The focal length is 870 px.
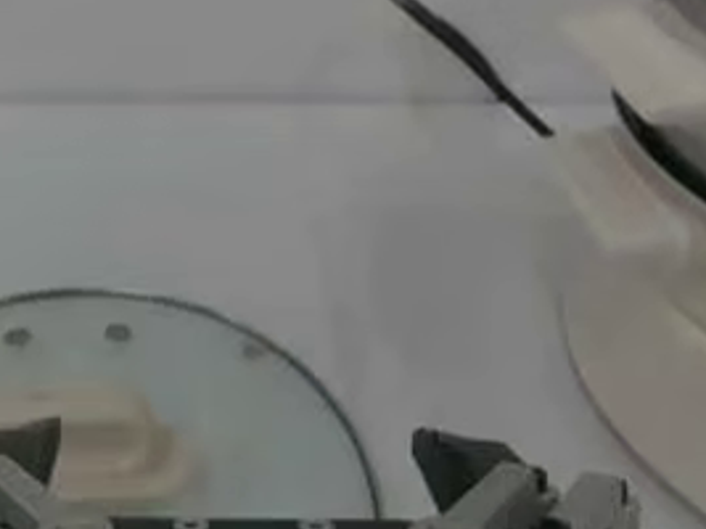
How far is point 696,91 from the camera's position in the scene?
32.5 cm

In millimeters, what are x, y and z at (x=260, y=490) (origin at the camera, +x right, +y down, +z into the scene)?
(-42, 100, 389)

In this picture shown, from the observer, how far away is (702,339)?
39.0 cm

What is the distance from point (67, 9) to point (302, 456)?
38.2 cm

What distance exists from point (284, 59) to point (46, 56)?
180 mm

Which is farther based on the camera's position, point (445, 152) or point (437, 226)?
point (445, 152)

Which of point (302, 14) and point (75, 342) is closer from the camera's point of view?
point (75, 342)

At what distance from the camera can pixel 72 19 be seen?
60.8 cm

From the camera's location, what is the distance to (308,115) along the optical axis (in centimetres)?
66.1

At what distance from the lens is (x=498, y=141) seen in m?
0.66

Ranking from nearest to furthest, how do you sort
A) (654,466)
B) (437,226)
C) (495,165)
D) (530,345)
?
(654,466) < (530,345) < (437,226) < (495,165)

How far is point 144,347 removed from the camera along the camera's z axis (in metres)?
0.44

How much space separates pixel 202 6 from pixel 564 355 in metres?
0.35

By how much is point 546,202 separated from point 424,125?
114mm

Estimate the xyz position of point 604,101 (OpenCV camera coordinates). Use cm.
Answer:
(19.3, -12.9, 72.9)

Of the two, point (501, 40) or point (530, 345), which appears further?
point (501, 40)

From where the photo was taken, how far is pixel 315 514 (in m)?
0.39

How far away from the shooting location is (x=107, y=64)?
633 millimetres

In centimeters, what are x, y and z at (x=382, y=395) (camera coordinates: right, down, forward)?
(1.2, 6.6, 45.5)

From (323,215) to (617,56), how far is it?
0.25m

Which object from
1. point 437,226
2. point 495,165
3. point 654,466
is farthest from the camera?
point 495,165

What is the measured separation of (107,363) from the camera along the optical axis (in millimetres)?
427

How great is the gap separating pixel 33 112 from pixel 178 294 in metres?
0.24
